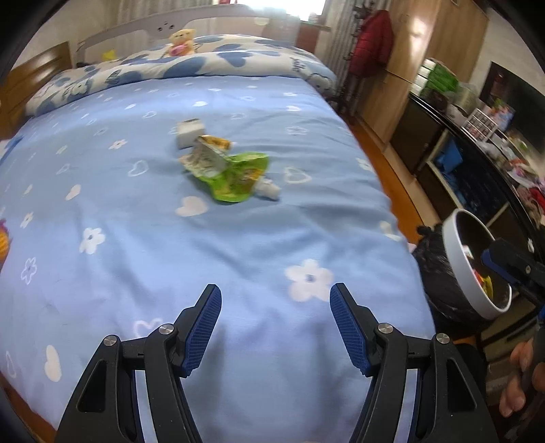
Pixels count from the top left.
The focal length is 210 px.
- What's the distance to the spot at pixel (x=180, y=259) from the camera position? Answer in a sentence.
- The distance between the lens and the spot at pixel (x=180, y=259) is 0.175m.
- Where along the depth axis is the spot at pixel (x=267, y=416), counting from the camera? Answer in a sentence.
- The estimated depth of the spot at pixel (x=267, y=416) from the camera is 0.115m.
- Estimate depth: the spot at pixel (x=410, y=302). Answer in a sentence.
- By my estimate, the spot at pixel (x=410, y=302) is 0.173m from the camera.
- For the spot at pixel (x=334, y=404) and the spot at pixel (x=200, y=243), whose distance to the camera is larger? Answer in a sentence.
- Out of the spot at pixel (x=334, y=404) and the spot at pixel (x=200, y=243), the one further from the camera is the spot at pixel (x=200, y=243).
- How far are the spot at pixel (x=334, y=404) and the spot at pixel (x=267, y=416) from each other? Answer in a sentence.
- The 3D distance between the spot at pixel (x=334, y=404) and the spot at pixel (x=267, y=416) comes to 0.050m.
- What's the camera's distance to the spot at pixel (x=209, y=258)? Answer in a sentence.
- In this image, the depth of the spot at pixel (x=209, y=258) is roughly 0.180m.
- Estimate depth: the spot at pixel (x=237, y=344). Answer in a sentence.
- The range from the camera to the spot at pixel (x=237, y=344) is 0.141m.
